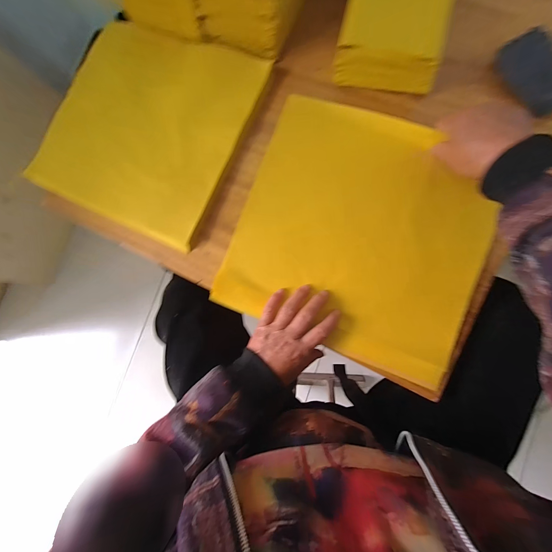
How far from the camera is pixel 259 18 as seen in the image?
1.098 feet

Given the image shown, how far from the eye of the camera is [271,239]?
36.0cm

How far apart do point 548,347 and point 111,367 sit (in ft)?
5.648

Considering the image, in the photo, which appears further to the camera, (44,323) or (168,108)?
(44,323)

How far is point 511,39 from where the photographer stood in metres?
0.335

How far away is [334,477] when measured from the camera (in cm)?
23.3

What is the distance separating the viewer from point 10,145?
81.4 centimetres

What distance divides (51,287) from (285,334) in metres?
1.068

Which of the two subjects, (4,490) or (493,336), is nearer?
(493,336)

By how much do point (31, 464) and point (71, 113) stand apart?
1.539 meters

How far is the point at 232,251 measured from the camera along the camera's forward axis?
359 millimetres

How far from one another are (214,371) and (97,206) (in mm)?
313

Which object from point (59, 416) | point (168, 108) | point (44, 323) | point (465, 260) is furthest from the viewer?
point (59, 416)

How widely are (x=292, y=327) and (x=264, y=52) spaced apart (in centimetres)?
40.8

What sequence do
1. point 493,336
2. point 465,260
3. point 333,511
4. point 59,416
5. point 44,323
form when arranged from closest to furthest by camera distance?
point 333,511 < point 465,260 < point 493,336 < point 44,323 < point 59,416

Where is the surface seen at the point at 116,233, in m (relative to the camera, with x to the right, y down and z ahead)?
(-0.249, -0.066, 0.394)

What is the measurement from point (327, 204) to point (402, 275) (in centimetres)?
13.8

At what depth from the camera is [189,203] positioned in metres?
0.375

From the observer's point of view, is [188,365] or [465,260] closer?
[465,260]

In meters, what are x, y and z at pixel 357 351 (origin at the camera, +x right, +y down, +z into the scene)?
(0.106, 0.098, 0.328)

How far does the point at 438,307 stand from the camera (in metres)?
0.318

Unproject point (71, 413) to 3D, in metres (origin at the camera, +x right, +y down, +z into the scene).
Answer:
(-1.059, 0.710, 1.301)

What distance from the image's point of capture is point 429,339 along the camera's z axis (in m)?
0.317
